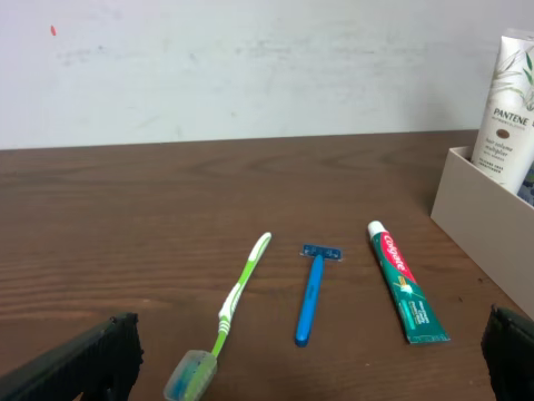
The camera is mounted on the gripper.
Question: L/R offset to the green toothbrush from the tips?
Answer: left by 7.5 cm

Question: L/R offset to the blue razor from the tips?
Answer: right by 0.9 cm

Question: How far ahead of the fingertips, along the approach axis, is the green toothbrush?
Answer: ~9.9 cm

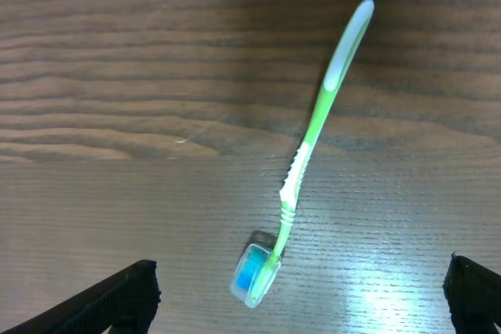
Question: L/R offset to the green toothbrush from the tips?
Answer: left by 2.2 cm

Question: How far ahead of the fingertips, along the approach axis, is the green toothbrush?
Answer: ~6.8 cm

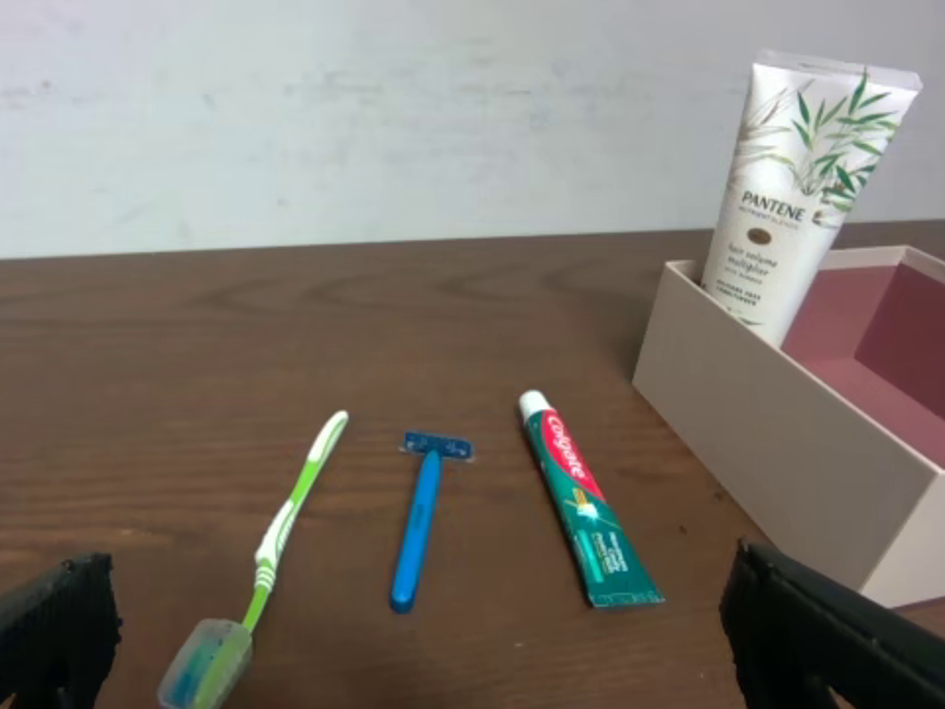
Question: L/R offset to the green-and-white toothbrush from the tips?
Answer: left by 7.5 cm

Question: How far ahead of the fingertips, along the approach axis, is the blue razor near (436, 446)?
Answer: ~23.5 cm

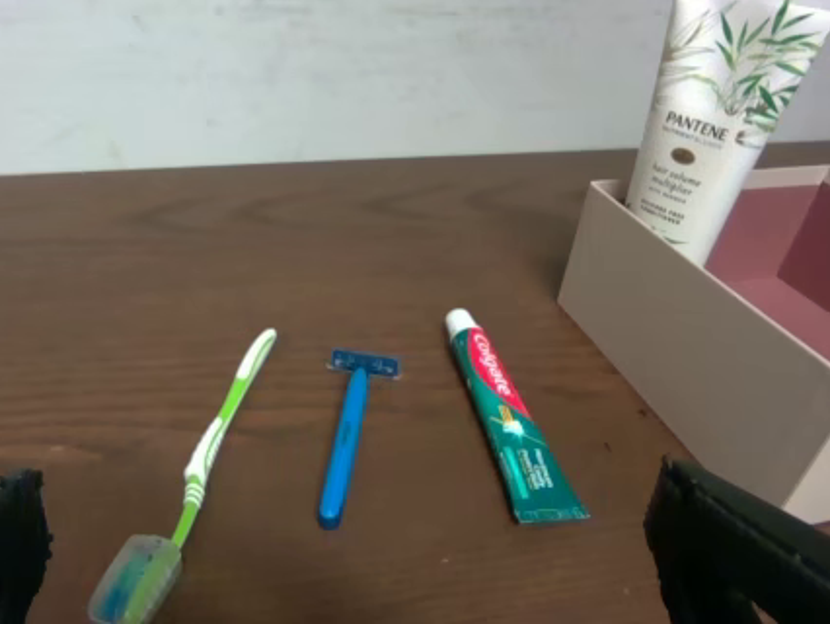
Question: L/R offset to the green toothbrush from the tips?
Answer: left by 7.5 cm

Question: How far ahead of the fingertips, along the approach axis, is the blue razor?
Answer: ~23.5 cm

